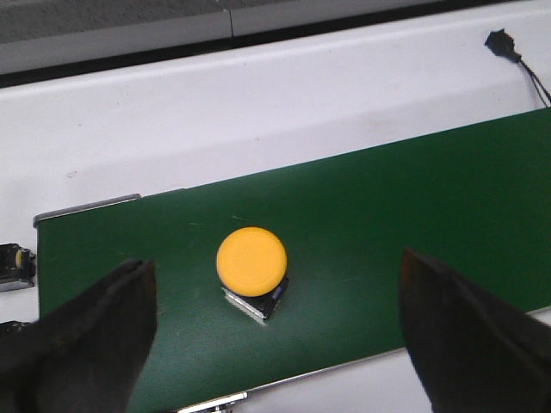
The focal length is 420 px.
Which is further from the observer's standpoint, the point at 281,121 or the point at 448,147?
the point at 281,121

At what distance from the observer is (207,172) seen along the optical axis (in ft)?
1.33

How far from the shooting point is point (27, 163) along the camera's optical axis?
405 millimetres

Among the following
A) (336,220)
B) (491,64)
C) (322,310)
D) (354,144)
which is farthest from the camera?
(491,64)

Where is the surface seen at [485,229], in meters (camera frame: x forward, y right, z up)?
(0.314, 0.154, -0.031)

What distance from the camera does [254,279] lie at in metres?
0.23

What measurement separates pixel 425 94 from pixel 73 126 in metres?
0.36

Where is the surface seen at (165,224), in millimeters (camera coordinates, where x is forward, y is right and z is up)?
(313, -82, -28)

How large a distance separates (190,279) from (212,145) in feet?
0.53

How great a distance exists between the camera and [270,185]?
32.6cm

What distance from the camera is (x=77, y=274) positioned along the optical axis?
298 millimetres

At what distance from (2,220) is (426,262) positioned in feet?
1.30

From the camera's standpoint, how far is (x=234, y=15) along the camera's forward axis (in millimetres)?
433

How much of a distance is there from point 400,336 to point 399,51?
318 mm

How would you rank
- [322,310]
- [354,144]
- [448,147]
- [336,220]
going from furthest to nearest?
1. [354,144]
2. [448,147]
3. [336,220]
4. [322,310]

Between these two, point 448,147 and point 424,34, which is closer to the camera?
point 448,147

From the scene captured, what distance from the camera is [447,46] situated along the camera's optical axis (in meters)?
0.47

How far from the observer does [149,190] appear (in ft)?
1.30

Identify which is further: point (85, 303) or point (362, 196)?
point (362, 196)

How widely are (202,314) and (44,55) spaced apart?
0.32m

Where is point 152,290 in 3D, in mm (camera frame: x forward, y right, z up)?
(112, -33, -27)

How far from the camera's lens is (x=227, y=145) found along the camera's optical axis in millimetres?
418

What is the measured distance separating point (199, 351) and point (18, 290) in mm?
187
